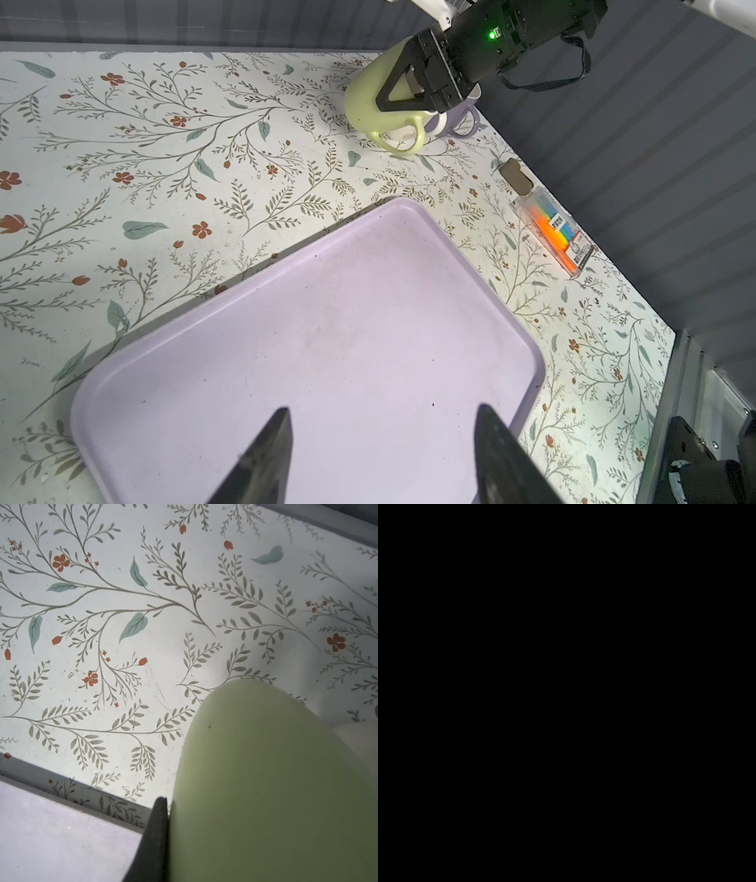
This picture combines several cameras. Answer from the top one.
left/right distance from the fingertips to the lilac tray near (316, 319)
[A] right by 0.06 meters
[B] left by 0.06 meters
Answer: [B] left by 0.06 meters
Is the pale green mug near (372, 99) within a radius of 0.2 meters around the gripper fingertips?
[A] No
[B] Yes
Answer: [A] No
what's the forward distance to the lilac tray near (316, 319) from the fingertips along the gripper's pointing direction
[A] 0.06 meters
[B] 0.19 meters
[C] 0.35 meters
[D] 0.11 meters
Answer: [B] 0.19 meters
